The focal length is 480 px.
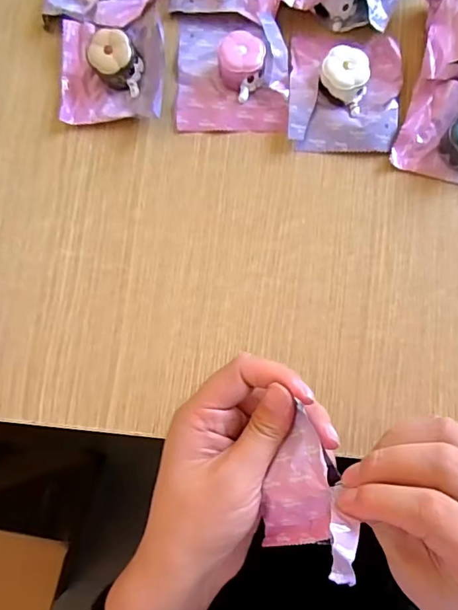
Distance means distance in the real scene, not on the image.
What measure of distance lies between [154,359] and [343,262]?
0.507 feet

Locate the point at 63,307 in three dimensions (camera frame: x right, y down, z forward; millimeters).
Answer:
(-117, 4, 368)

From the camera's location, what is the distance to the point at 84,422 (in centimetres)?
34.6

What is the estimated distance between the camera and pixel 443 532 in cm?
18.7

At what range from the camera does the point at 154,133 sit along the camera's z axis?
1.286 feet

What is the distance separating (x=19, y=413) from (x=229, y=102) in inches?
10.70

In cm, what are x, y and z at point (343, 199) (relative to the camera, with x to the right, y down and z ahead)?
(8.6, -7.7, 36.6)

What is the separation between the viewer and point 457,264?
34.8cm

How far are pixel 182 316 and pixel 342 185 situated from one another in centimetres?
15.3

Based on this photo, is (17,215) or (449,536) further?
(17,215)

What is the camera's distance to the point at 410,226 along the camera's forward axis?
358 millimetres

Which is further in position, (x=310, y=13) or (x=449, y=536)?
(x=310, y=13)

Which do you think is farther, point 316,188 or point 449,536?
point 316,188

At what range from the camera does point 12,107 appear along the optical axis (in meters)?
0.406

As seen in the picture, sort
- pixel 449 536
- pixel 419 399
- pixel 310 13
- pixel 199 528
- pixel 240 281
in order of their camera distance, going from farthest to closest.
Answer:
pixel 310 13 > pixel 240 281 > pixel 419 399 > pixel 199 528 > pixel 449 536

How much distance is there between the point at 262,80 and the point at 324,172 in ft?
0.262

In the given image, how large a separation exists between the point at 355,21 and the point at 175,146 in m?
0.169

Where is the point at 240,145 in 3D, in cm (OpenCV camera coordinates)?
(1.1, -11.6, 38.4)

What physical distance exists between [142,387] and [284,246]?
145 millimetres

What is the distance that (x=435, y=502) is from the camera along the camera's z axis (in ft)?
0.628

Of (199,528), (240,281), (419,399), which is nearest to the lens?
(199,528)

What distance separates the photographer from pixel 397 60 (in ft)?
1.235

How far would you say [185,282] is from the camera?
14.34 inches
